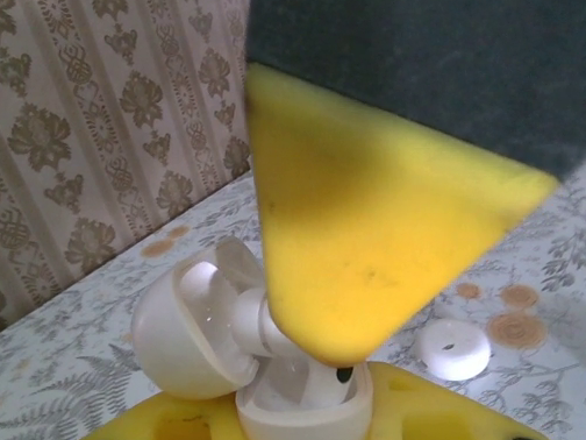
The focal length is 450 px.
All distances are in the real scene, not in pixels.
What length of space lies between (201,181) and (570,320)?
0.52 meters

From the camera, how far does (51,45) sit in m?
0.49

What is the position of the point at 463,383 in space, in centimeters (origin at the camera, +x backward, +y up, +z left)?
(-29.2, -10.7, -11.2)

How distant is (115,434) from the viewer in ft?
0.21

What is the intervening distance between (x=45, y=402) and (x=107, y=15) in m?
0.43

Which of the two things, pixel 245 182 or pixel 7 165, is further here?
pixel 245 182

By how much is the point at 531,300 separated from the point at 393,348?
0.388 feet

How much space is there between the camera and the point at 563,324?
1.049ft

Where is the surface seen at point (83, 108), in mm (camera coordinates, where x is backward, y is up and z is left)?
(-527, 128, 242)

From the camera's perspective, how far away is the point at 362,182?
47 mm

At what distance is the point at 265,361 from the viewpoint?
6.9 centimetres

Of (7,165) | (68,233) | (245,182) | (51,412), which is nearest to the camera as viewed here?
(51,412)

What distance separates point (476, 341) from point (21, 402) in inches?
13.79

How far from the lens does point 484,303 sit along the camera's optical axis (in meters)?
0.36

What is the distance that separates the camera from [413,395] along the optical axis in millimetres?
72

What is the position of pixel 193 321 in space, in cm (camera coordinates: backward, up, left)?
(-6.2, -1.4, 1.3)

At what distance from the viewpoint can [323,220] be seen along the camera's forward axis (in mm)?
52

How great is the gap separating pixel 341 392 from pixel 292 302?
0.61 inches

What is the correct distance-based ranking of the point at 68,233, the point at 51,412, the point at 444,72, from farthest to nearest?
the point at 68,233
the point at 51,412
the point at 444,72

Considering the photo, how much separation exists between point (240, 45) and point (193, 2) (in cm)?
10.5

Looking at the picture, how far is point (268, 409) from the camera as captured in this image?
63 mm

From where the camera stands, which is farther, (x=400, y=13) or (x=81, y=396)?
(x=81, y=396)

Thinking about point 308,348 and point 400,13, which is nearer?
point 400,13
